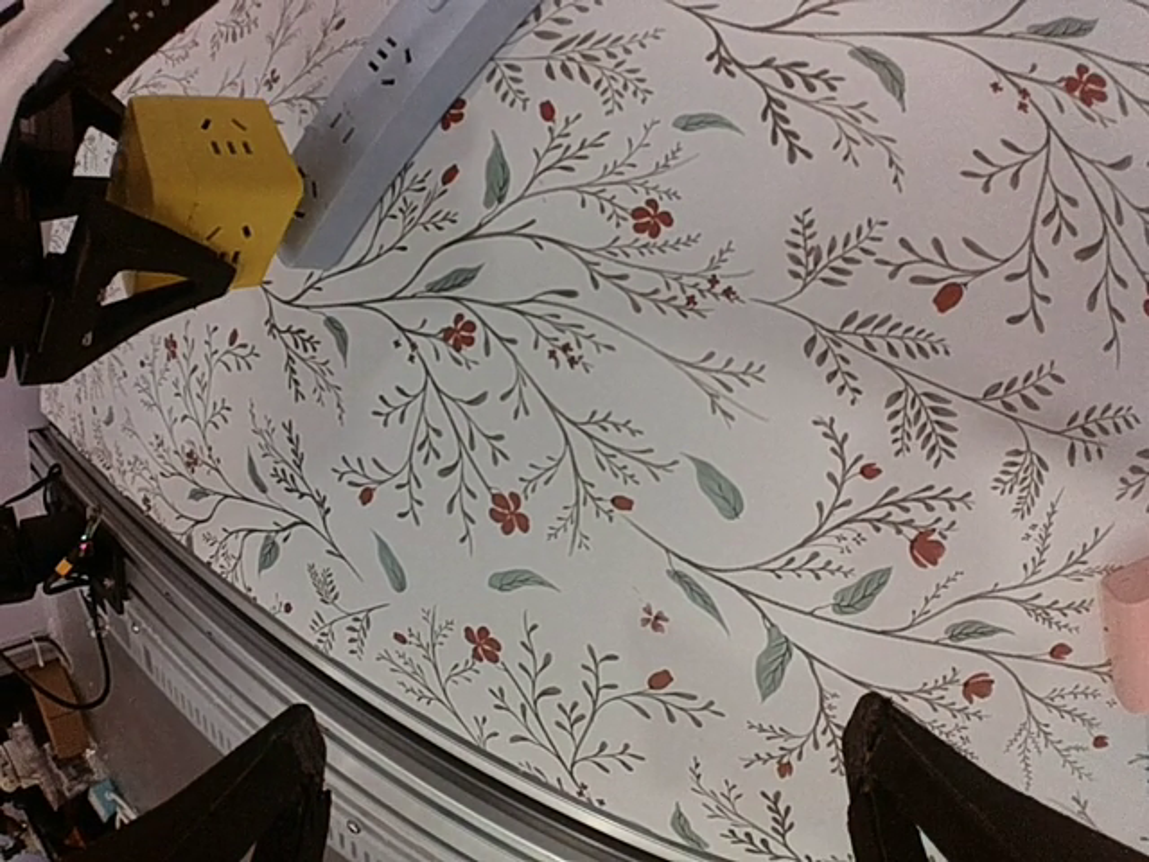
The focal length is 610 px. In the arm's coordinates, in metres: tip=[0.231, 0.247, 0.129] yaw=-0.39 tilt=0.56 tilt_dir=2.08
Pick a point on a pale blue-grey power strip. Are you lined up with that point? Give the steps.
Pale blue-grey power strip: at (428, 45)
Spot straight below the gripper: (738, 549)
Error right in the picture ≈ -0.105 m
Error up in the picture ≈ 0.192 m
Picture right, in the arm's axes = (cos(yaw), sin(yaw)) = (cos(-0.39), sin(-0.39)) = (0.925, -0.380)
Picture up, in the arm's axes = (-sin(yaw), cos(yaw)) = (0.380, 0.925)
Move = error right × picture right + error up × picture up = -0.105 × (0.925, -0.380) + 0.192 × (0.380, 0.925) = (-0.024, 0.217) m
Target = tip + move = (0.231, 0.247) + (-0.024, 0.217) = (0.207, 0.464) m
Length of the move = √((-0.024)² + 0.217²) = 0.218 m
Lined up (within 0.02 m)? 0.218 ≥ 0.02, so no
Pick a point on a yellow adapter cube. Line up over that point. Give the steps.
Yellow adapter cube: at (205, 169)
Spot straight below the gripper: (738, 549)
Error right in the picture ≈ -0.147 m
Error up in the picture ≈ 0.134 m
Picture right, in the arm's axes = (cos(yaw), sin(yaw)) = (cos(-0.39), sin(-0.39)) = (0.925, -0.380)
Picture up, in the arm's axes = (-sin(yaw), cos(yaw)) = (0.380, 0.925)
Move = error right × picture right + error up × picture up = -0.147 × (0.925, -0.380) + 0.134 × (0.380, 0.925) = (-0.085, 0.180) m
Target = tip + move = (0.231, 0.247) + (-0.085, 0.180) = (0.146, 0.427) m
Length of the move = √((-0.085)² + 0.180²) = 0.199 m
Lined up to begin with (within 0.02 m)? 0.199 ≥ 0.02, so no
